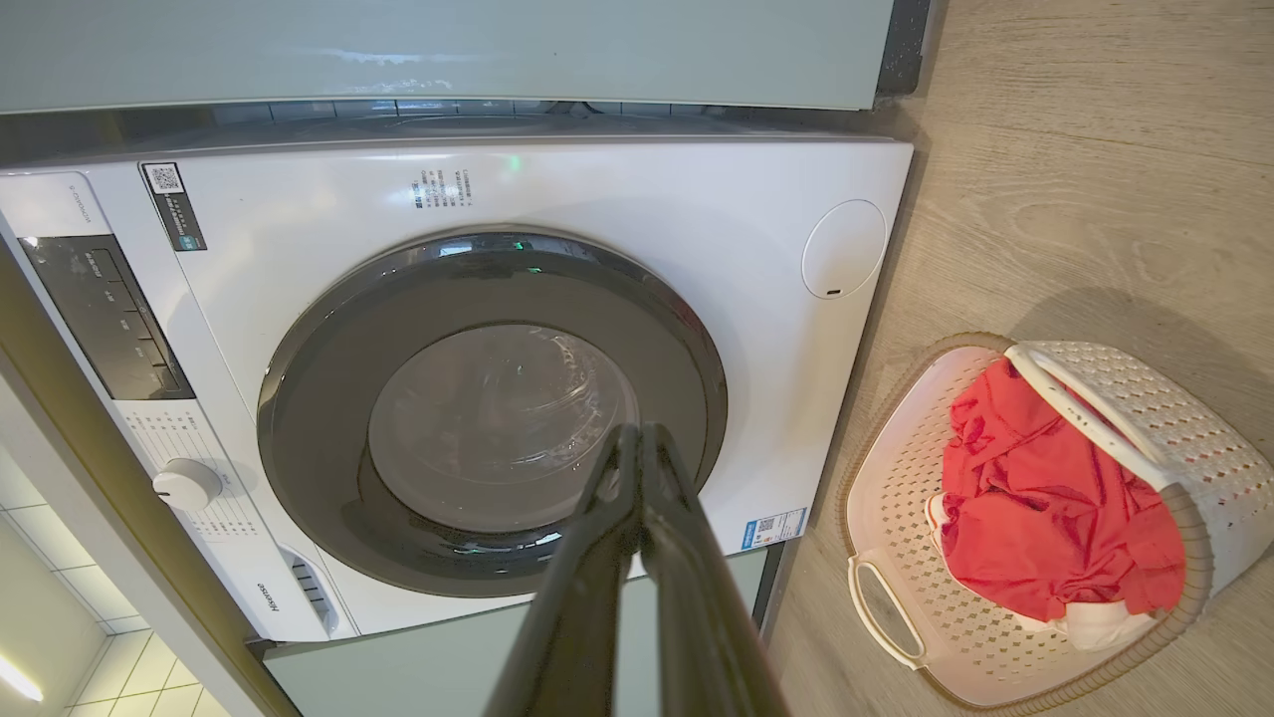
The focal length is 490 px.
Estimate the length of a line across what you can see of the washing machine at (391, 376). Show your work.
Physical size ≈ 80.3 cm
Edge pixels: (99, 395), (857, 348)
Size in pixels = √((857 - 99)² + (395 - 348)²) = 759 px
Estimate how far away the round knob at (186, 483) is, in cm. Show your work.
Physical size ≈ 5.3 cm
Edge pixels: (165, 466), (209, 503)
Size in pixels = √((209 - 165)² + (503 - 466)²) = 57 px
Distance from the camera = focal length · physical size / size in pixels = 490 · 5.3 / 57 = 45.6 cm
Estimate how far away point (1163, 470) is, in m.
0.243
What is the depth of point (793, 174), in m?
0.496
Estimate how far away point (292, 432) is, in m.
0.447
